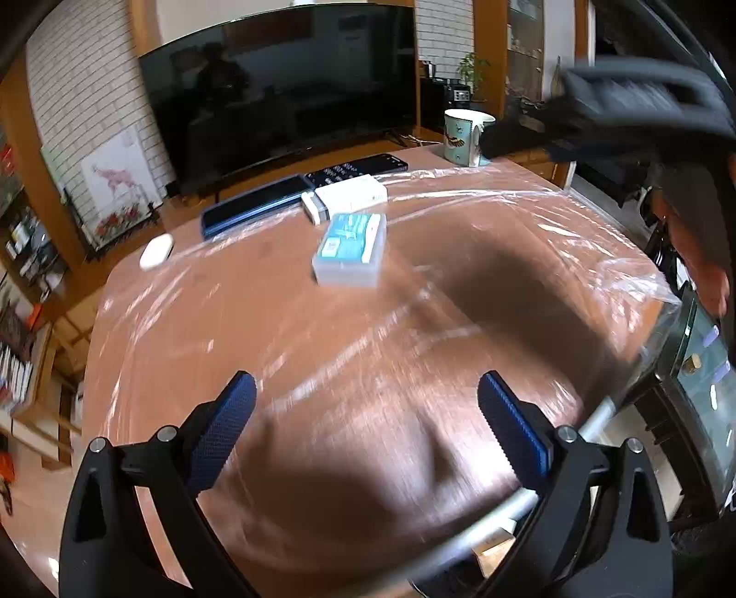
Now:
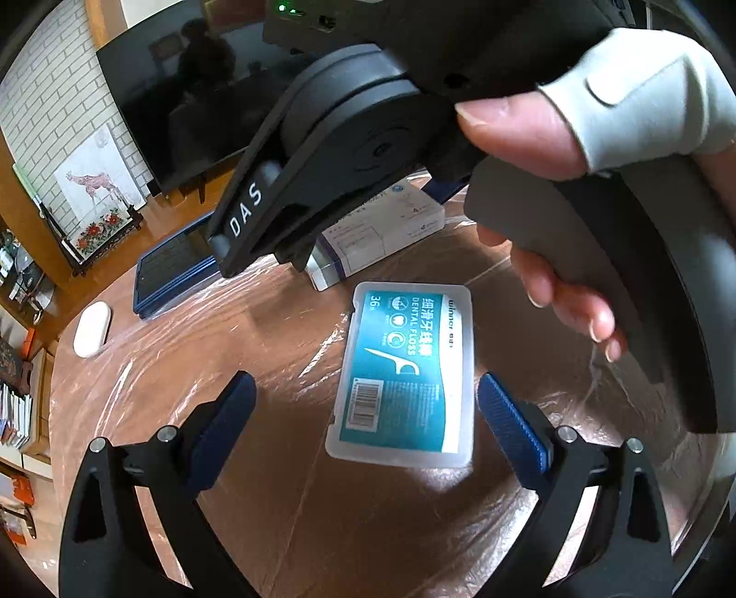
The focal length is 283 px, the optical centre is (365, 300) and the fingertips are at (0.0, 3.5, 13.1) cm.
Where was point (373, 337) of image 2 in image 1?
[337, 228]
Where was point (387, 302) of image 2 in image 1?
[346, 217]
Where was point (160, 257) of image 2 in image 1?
[221, 206]
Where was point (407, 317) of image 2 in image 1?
[354, 221]
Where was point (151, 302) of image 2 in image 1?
[214, 229]
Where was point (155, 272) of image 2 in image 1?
[219, 213]
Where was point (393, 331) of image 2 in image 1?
[347, 226]
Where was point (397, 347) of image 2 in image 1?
[347, 230]
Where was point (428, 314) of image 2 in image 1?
[364, 220]
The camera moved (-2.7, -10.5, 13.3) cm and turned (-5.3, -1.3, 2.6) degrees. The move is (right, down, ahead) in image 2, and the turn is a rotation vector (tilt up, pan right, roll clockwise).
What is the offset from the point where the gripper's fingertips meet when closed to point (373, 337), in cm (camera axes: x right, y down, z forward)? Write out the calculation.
In image 1: (337, 228)
Lens distortion: small
Without the rotation = (337, 228) rotated by (5.3, 1.3, -2.6) degrees = (339, 201)
Shift in y = 201 - 337 = -136 px
Pixels from centre = 201 - 300 = -99 px
Depth = (focal length * move down - pixels from centre * move ahead) / shift = (283 * (-10.5) - (-99) * 13.3) / (-136) = (-2971.5 - (-1316.7)) / (-136) = -1654.8 / (-136) = 12.2 cm
Right of the camera = (x - centre x) * depth / focal length = (373 - 365) * 12.2 / 283 = 0.3 cm
Down from the camera = (y - centre y) * depth / focal length = (337 - 300) * 12.2 / 283 = 1.6 cm
From the fingertips = (right, down, depth) - fingertips = (0.3, 1.6, 12.2) - (0.0, 3.5, 13.1) = (0.3, -1.9, -0.9) cm
Between the fingers? no
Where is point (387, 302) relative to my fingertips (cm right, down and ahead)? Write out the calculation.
In image 1: (346, 217)
Lens distortion: small
Without the rotation = (346, 217) rotated by (5.3, 1.3, -2.6) degrees = (347, 189)
Shift in y = 189 - 302 = -113 px
Pixels from centre = 189 - 300 = -111 px
Depth = (focal length * move down - pixels from centre * move ahead) / shift = (283 * (-10.5) - (-111) * 13.3) / (-113) = (-2971.5 - (-1476.3)) / (-113) = -1495.2 / (-113) = 13.2 cm
Right of the camera = (x - centre x) * depth / focal length = (387 - 365) * 13.2 / 283 = 1.0 cm
Down from the camera = (y - centre y) * depth / focal length = (302 - 300) * 13.2 / 283 = 0.1 cm
From the fingertips = (right, down, depth) - fingertips = (1.0, 0.1, 13.2) - (0.0, 3.5, 13.1) = (1.0, -3.4, 0.1) cm
Between the fingers? no
